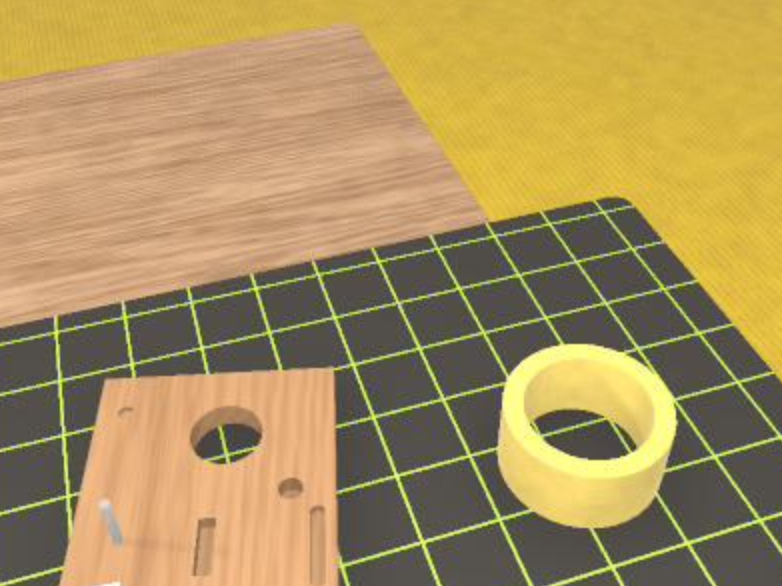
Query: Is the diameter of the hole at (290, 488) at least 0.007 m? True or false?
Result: true
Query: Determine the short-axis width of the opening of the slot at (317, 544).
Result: roughly 0.009 m
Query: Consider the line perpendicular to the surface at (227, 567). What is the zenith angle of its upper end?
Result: roughly 0°
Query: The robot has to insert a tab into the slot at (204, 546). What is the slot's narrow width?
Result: roughly 0.010 m
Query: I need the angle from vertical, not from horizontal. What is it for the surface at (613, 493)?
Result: roughly 0°
